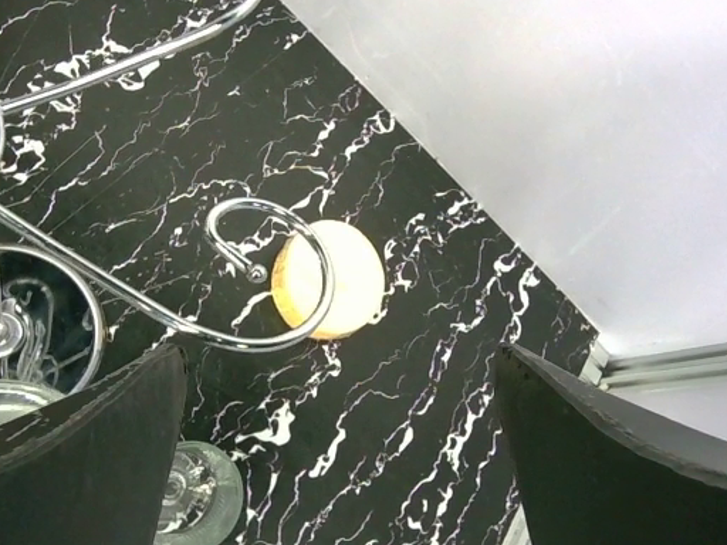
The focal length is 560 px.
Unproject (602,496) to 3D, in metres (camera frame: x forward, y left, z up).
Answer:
(0.087, -0.038, -0.035)

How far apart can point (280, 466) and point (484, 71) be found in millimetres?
417

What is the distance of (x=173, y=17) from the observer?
0.56m

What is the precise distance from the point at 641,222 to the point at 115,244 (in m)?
0.50

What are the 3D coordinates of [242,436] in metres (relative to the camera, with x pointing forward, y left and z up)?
(0.471, 0.104, -0.141)

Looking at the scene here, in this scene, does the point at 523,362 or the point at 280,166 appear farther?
the point at 280,166

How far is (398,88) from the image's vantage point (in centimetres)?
62.2

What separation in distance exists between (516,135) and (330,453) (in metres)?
0.37

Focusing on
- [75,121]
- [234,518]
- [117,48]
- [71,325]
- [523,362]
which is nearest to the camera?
[523,362]

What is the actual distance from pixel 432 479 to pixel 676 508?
507mm

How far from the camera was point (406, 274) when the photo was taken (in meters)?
0.60

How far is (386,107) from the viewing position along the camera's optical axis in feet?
2.13

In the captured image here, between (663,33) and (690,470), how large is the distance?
0.47m

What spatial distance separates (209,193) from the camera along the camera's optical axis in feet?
1.71

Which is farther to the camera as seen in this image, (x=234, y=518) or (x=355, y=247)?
(x=355, y=247)

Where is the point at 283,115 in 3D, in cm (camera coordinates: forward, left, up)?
(58.2, 8.4, 16.4)

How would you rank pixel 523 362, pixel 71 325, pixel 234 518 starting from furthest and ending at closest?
pixel 71 325 → pixel 234 518 → pixel 523 362

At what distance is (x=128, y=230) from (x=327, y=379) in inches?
8.79

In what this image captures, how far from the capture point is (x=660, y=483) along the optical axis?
0.07m

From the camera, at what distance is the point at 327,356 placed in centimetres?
52.9

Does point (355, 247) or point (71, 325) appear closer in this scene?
point (71, 325)

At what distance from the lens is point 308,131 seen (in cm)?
59.1

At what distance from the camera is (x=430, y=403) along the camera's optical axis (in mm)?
567
